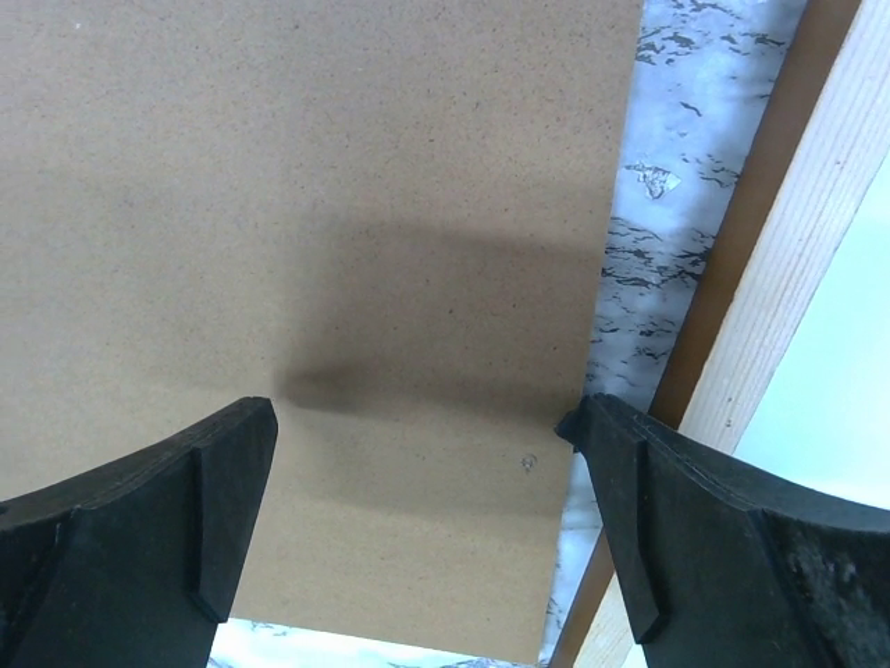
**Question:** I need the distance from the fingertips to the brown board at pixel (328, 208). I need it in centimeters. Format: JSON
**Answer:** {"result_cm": 5.8}

